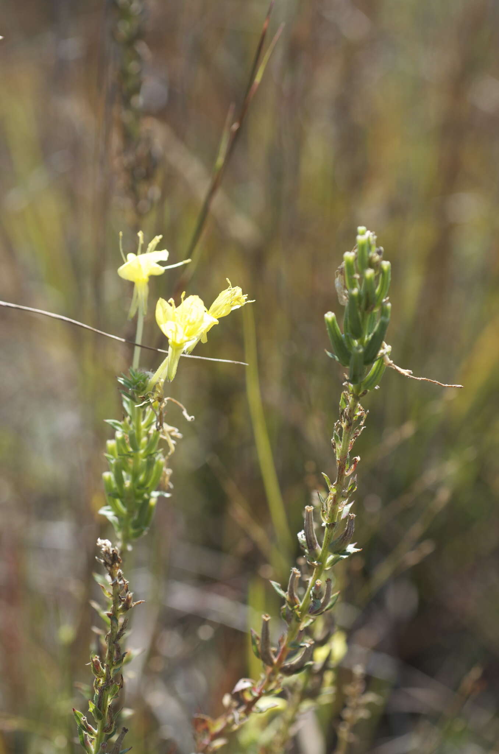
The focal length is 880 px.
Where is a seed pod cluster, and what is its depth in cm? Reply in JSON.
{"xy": [362, 313], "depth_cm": 31.8}
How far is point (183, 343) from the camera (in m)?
0.328
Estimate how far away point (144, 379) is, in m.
0.345
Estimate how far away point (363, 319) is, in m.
0.319
